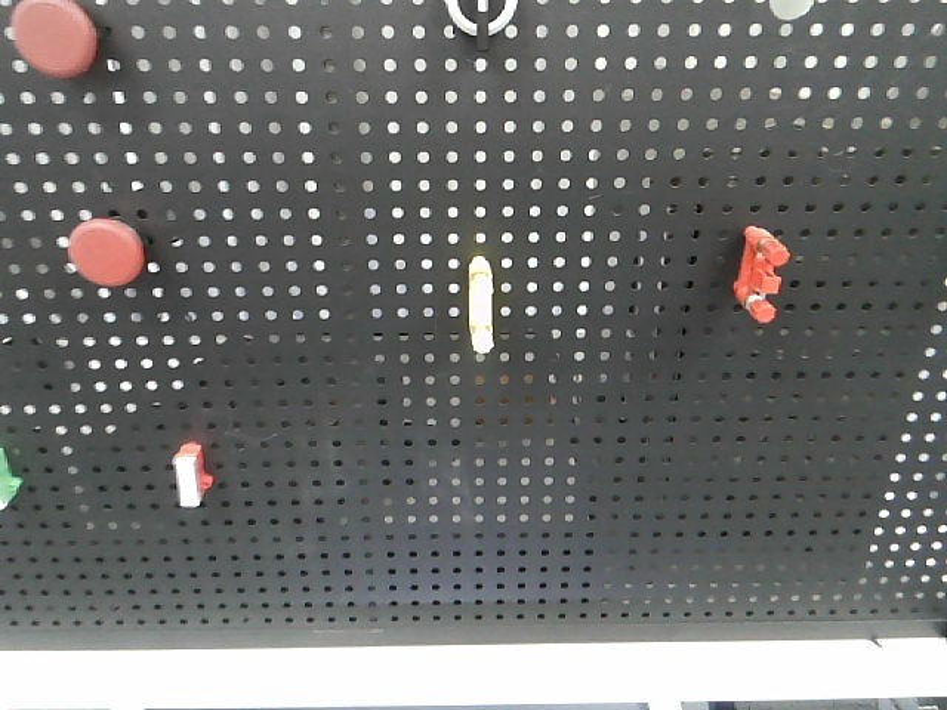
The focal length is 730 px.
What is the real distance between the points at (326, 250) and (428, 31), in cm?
13.2
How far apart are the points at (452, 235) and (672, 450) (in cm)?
20.9
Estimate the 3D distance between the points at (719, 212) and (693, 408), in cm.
13.1
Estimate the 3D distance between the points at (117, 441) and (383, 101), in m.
0.283
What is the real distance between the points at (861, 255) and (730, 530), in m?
0.211
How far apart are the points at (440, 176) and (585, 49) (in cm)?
10.2
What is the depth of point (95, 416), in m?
0.471
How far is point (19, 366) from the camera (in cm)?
45.2
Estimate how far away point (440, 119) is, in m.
0.394
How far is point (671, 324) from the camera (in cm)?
45.2
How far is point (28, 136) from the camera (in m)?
0.391
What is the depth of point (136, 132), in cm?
39.4
